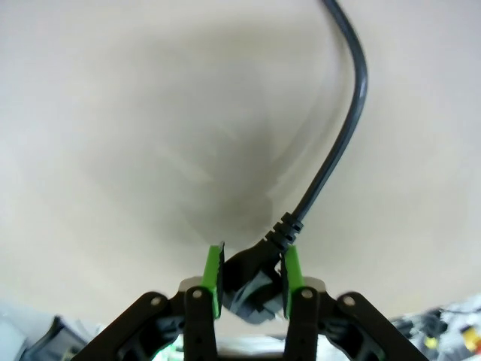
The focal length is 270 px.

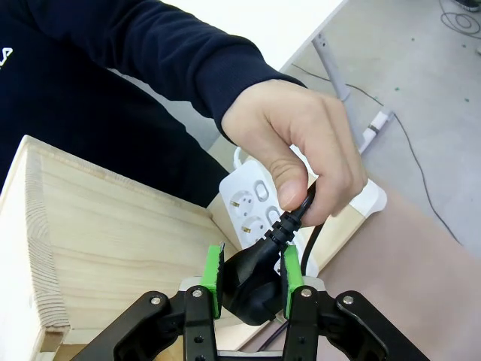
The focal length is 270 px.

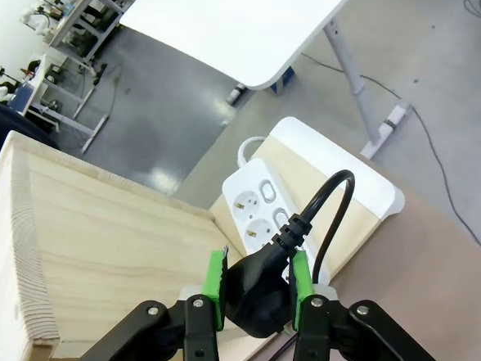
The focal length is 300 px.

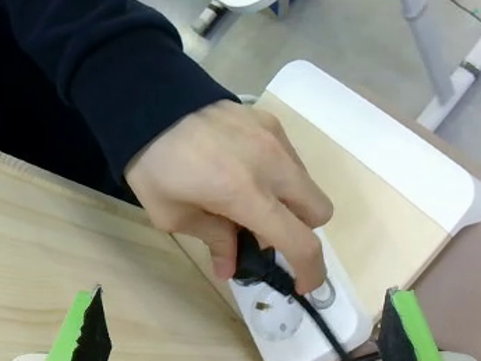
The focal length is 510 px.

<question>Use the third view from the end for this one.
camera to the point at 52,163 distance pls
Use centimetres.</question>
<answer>Its depth is about 21.4 centimetres.</answer>
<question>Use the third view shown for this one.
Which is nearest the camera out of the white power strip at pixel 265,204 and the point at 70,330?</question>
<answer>The point at 70,330 is in front.</answer>
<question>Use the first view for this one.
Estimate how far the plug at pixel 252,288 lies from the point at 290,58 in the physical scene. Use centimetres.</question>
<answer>It comes to 11.9 centimetres.</answer>
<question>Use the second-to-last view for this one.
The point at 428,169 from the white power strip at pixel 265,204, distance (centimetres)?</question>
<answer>Estimated: 111.6 centimetres.</answer>
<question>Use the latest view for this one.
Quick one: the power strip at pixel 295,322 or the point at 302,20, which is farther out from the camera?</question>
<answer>That would be the point at 302,20.</answer>
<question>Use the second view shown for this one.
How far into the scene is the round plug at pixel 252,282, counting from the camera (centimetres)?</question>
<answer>Looks like 13.3 centimetres.</answer>
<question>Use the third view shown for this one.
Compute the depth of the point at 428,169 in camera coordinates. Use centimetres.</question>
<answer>Roughly 112.1 centimetres from the viewpoint.</answer>
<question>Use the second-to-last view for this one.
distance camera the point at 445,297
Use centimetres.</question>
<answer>Close to 27.2 centimetres.</answer>
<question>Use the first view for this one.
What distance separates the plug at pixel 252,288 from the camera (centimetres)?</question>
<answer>13.4 centimetres or so.</answer>
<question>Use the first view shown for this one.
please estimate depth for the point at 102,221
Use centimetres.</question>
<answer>Somewhere near 18.6 centimetres.</answer>
